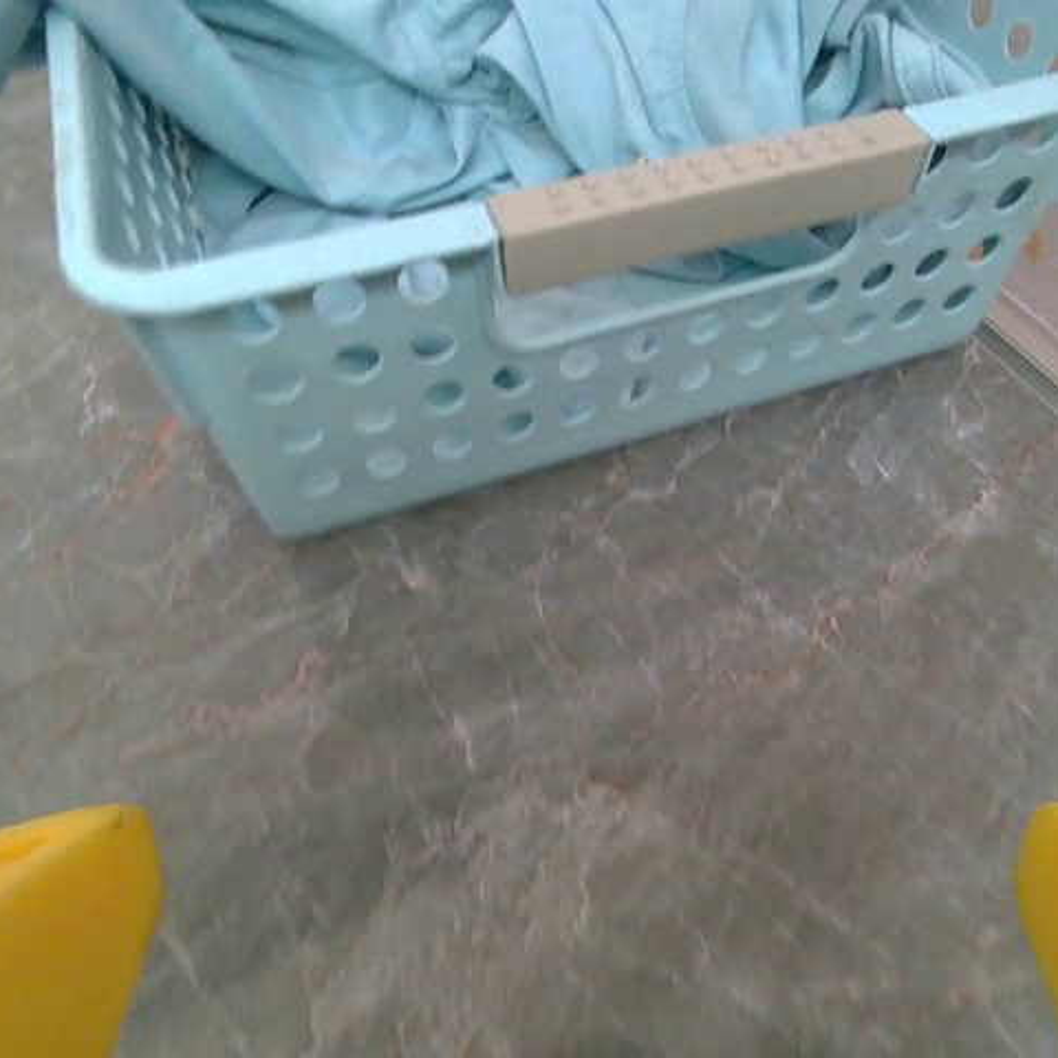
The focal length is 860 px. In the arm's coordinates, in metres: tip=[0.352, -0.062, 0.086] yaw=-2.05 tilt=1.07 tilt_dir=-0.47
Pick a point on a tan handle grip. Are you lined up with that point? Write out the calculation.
Tan handle grip: pixel (594, 225)
Going straight down, the gripper lands at: (600, 956)
Error right in the image ≈ 0.001 m
Error up in the image ≈ 0.093 m
Image right, in the arm's axes = (cos(yaw), sin(yaw)) = (cos(-2.05), sin(-2.05)) = (-0.461, -0.887)
Image up, in the arm's axes = (-sin(yaw), cos(yaw)) = (0.887, -0.461)
Move = error right · image right + error up · image up = 0.001 · (-0.461, -0.887) + 0.093 · (0.887, -0.461) = (0.082, -0.044) m
Target = tip + move = (0.352, -0.062) + (0.082, -0.044) = (0.434, -0.106) m
Distance to move = √(0.082² + (-0.044)²) = 0.093 m
Lined up (within 0.02 m)? 0.093 ≥ 0.02, so no
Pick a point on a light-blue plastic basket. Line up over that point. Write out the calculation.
Light-blue plastic basket: pixel (364, 373)
Going straight down, the gripper lands at: (600, 956)
Error right in the image ≈ -0.043 m
Error up in the image ≈ 0.091 m
Image right, in the arm's axes = (cos(yaw), sin(yaw)) = (cos(-2.05), sin(-2.05)) = (-0.461, -0.887)
Image up, in the arm's axes = (-sin(yaw), cos(yaw)) = (0.887, -0.461)
Move = error right · image right + error up · image up = -0.043 · (-0.461, -0.887) + 0.091 · (0.887, -0.461) = (0.101, -0.004) m
Target = tip + move = (0.352, -0.062) + (0.101, -0.004) = (0.453, -0.066) m
Distance to move = √(0.101² + (-0.004)²) = 0.101 m
Lined up already (within 0.02 m)? 0.101 ≥ 0.02, so no
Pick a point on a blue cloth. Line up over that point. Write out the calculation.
Blue cloth: pixel (364, 109)
Going straight down, the gripper lands at: (600, 956)
Error right in the image ≈ -0.064 m
Error up in the image ≈ 0.215 m
Image right, in the arm's axes = (cos(yaw), sin(yaw)) = (cos(-2.05), sin(-2.05)) = (-0.461, -0.887)
Image up, in the arm's axes = (-sin(yaw), cos(yaw)) = (0.887, -0.461)
Move = error right · image right + error up · image up = -0.064 · (-0.461, -0.887) + 0.215 · (0.887, -0.461) = (0.220, -0.042) m
Target = tip + move = (0.352, -0.062) + (0.220, -0.042) = (0.572, -0.104) m
Distance to move = √(0.220² + (-0.042)²) = 0.224 m
Lined up already (within 0.02 m)? 0.224 ≥ 0.02, so no
